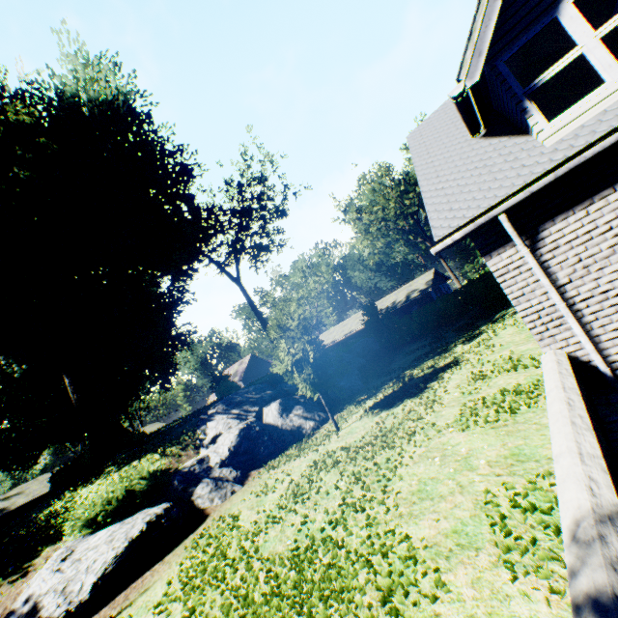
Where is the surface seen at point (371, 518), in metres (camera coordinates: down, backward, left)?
(3.32, -4.91, -0.99)

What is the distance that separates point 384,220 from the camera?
166ft

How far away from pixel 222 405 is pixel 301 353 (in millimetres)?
6338

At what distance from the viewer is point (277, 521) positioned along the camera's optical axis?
21.4 ft

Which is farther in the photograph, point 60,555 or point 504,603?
point 60,555

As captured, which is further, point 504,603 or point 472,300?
point 472,300

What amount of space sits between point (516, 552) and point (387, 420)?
6.49 metres

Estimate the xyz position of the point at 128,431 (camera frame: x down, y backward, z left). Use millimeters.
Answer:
(9747, -24656, 14370)

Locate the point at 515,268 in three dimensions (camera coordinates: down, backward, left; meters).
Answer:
(-0.70, -5.41, -3.61)

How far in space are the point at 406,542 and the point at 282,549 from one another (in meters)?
2.57

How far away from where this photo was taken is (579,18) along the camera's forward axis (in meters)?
4.62

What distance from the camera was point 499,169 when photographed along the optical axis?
567 cm

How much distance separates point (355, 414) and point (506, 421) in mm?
7192

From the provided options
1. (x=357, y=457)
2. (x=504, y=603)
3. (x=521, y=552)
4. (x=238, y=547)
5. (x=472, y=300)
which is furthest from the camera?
(x=472, y=300)

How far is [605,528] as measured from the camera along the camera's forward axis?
1.93m

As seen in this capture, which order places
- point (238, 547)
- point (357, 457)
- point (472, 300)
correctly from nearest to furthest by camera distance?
1. point (238, 547)
2. point (357, 457)
3. point (472, 300)

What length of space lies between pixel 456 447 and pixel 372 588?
295 centimetres

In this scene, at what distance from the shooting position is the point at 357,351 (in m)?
25.5

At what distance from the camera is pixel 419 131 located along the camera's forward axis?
10180mm

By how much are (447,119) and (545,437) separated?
8.67 meters

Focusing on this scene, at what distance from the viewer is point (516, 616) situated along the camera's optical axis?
2.56 metres

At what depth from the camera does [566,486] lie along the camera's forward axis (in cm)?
240

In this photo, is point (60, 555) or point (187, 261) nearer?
point (60, 555)
